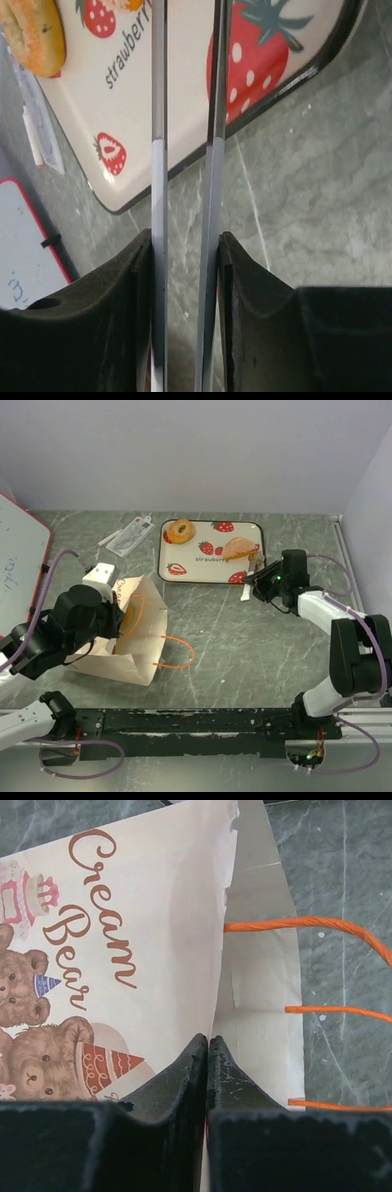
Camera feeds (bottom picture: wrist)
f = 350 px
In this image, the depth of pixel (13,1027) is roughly 12.0 inches.
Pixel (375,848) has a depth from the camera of 16.4 inches.
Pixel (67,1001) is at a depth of 11.7 inches.
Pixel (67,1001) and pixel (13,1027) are 2.1 inches apart.
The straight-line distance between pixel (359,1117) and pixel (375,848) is 18.8 inches.
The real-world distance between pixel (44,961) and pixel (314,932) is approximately 11.0 inches.
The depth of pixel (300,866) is 15.8 inches.
